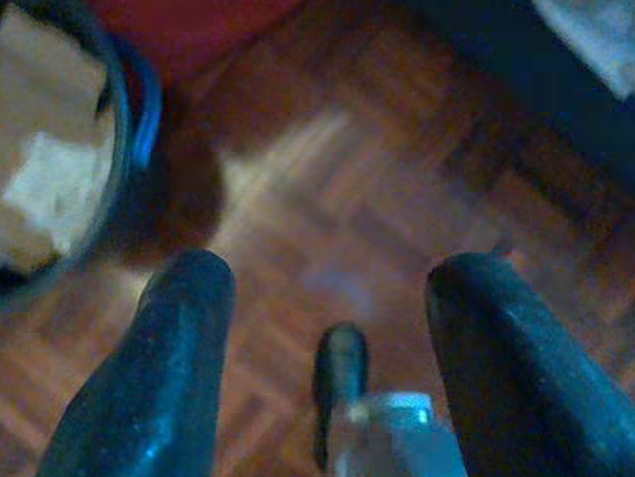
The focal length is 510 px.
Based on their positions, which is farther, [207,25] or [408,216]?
[408,216]

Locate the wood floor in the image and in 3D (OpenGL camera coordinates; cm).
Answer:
(390, 203), at (9.3, 4.3, -66.2)

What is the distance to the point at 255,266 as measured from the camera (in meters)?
0.66

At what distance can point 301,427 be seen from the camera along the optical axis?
0.66 meters

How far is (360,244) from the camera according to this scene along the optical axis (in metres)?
0.66

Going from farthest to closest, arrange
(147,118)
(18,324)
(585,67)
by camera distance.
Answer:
(18,324) > (585,67) > (147,118)

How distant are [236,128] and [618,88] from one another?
419 millimetres

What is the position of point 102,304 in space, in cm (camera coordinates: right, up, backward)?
(-27.8, -8.6, -64.2)

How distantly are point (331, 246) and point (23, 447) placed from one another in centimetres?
48.6

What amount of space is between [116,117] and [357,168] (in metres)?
0.35

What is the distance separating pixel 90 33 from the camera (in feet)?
1.26

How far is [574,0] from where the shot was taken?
1.438 ft

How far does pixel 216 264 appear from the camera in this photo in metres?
0.10

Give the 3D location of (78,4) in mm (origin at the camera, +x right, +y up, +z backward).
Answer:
(-182, 178, -383)

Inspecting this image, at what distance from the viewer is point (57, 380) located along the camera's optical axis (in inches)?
25.23

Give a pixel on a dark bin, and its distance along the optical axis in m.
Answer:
[108, 190], 0.365 m

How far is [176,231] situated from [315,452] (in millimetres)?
343

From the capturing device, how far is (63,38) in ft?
1.46

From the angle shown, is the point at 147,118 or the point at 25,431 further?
the point at 25,431
